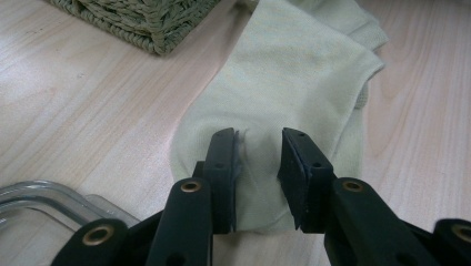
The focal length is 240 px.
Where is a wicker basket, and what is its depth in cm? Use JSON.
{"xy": [152, 23], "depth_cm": 12.0}
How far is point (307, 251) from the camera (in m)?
0.103
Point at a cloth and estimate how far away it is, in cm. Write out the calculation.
Pixel: (300, 68)
Edges: (223, 67), (360, 157)
Span in the image = sqrt((360 - 223)^2 + (157 - 67)^2) = 164 px
Actual span: about 8.2 cm
Distance = focal length * actual span / span in the image = 240 * 8.2 / 164 = 12.0 cm
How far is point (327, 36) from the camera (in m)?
0.136
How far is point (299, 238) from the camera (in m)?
0.105
